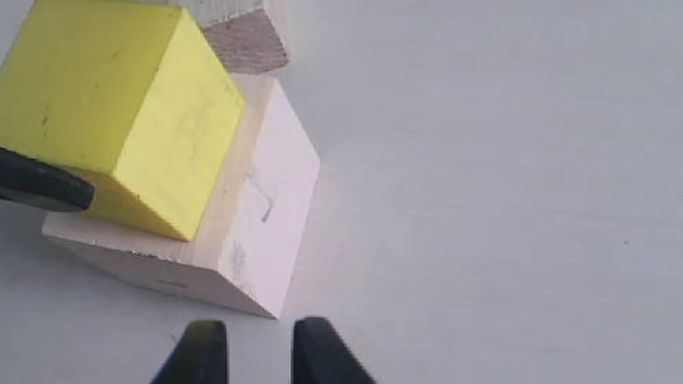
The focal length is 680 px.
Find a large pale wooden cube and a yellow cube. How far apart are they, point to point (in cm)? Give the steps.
Large pale wooden cube: at (239, 260), depth ≈ 26.1 cm
Yellow cube: at (111, 91), depth ≈ 21.2 cm
Gap in the image plane ≈ 7.0 cm
Depth gap = 26.1 − 21.2 = 4.9 cm
Total distance = √(gap in the image plane² + depth gap²) = √(7.0² + 4.9²) = 8.5 cm
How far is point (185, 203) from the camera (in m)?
0.237
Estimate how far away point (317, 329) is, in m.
0.111
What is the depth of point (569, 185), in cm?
29.3
